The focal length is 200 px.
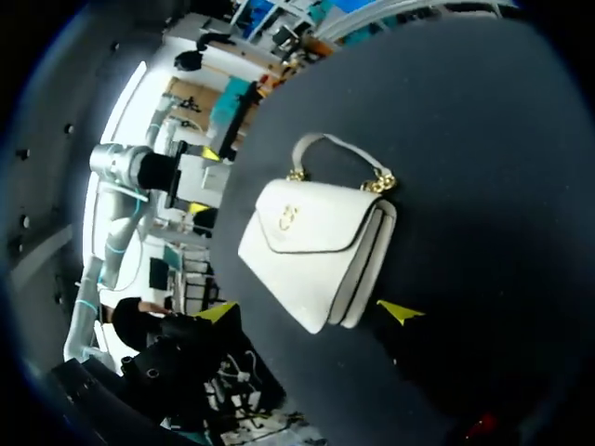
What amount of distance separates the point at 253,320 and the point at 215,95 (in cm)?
340.6

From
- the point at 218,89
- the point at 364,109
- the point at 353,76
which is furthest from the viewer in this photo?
the point at 218,89

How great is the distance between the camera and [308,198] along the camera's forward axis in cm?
20.1

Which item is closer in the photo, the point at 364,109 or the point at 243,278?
the point at 364,109

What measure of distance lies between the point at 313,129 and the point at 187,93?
321.4cm

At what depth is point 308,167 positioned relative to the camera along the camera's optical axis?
0.304 metres

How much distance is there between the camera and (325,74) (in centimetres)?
33.8

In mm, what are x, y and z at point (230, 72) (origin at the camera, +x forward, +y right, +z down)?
(2292, -1292, -2646)

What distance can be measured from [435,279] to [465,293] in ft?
0.099

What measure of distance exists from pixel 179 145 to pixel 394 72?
0.380 meters

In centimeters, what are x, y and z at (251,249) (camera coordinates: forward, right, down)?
(26.4, -7.8, 2.5)

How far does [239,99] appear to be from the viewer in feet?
3.662

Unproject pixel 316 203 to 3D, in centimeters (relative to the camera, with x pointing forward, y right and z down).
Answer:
(18.9, 0.8, -2.7)

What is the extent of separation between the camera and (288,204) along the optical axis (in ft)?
0.733

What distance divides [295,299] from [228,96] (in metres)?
1.480

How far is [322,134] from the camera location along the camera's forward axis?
0.963 feet

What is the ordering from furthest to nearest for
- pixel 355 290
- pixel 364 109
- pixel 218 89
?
pixel 218 89
pixel 364 109
pixel 355 290

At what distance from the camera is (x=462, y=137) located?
0.128 metres

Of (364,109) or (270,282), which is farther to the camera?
(364,109)

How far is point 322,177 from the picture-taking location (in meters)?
0.273

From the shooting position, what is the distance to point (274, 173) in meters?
0.390

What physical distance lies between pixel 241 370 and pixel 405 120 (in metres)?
1.358

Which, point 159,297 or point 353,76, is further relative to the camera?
point 159,297
